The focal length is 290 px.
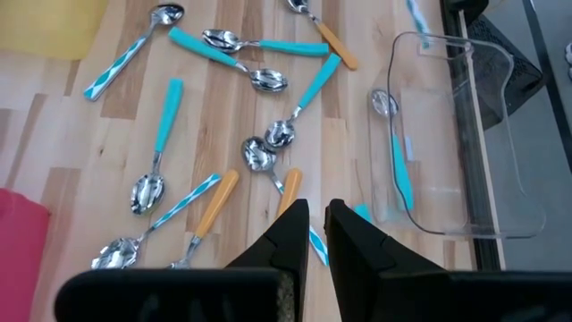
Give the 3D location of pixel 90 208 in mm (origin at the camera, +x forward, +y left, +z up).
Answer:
(359, 248, -57)

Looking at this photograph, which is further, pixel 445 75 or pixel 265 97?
pixel 445 75

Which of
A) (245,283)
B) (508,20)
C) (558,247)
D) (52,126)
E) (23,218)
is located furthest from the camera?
(508,20)

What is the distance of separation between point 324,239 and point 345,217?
31.2 centimetres

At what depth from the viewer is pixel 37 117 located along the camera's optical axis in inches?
14.98

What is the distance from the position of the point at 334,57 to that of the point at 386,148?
0.166 metres

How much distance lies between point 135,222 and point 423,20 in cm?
57.1

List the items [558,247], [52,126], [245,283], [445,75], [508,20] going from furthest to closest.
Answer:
[508,20] → [558,247] → [445,75] → [52,126] → [245,283]

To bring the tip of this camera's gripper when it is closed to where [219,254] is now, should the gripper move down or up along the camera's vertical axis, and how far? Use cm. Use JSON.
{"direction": "down", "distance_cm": 9.6}

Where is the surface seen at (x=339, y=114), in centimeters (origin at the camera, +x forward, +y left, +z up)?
(44.3, -7.6, 7.4)

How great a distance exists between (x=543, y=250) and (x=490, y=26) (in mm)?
1124

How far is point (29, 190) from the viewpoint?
35.5 centimetres

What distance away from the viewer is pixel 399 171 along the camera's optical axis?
0.427 meters

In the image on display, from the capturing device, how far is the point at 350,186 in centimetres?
41.3

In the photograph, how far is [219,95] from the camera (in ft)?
1.397

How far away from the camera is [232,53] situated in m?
0.448

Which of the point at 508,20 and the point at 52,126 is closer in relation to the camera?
the point at 52,126

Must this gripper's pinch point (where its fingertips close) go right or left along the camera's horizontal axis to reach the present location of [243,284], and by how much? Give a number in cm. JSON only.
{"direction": "left", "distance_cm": 1.6}

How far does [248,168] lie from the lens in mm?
400

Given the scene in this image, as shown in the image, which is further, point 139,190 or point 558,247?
point 558,247

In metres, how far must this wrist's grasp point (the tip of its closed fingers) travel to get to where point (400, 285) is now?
0.059

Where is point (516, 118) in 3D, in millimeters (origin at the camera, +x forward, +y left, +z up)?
(1568, -1238, 245)

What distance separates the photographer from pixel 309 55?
464 mm

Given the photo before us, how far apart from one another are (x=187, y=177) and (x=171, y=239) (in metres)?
0.081

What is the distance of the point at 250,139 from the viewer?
408 millimetres

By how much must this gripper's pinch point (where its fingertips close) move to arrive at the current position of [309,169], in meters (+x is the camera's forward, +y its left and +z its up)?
(0.303, -0.018, 0.010)

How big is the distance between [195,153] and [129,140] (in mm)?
89
